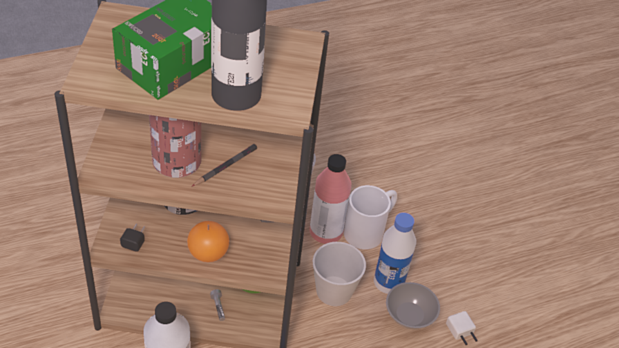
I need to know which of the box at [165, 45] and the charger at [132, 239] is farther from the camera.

The charger.

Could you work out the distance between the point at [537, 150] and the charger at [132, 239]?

About 2.8ft.

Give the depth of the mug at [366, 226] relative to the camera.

About 5.0ft.

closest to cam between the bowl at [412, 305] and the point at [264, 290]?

The point at [264, 290].

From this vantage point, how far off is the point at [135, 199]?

About 3.9ft.

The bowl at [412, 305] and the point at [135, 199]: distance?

About 1.8ft.

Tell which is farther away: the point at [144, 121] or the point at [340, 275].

The point at [340, 275].

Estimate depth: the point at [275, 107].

About 3.5ft.

